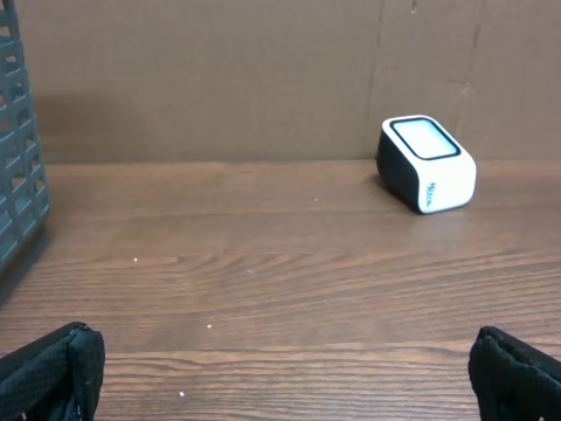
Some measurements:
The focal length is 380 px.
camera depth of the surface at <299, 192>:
0.531 metres
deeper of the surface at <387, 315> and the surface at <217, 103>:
the surface at <217, 103>
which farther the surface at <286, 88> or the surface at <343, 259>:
the surface at <286, 88>
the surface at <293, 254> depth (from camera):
0.409 metres
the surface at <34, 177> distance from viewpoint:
0.369 metres
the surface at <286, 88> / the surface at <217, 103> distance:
0.110 metres
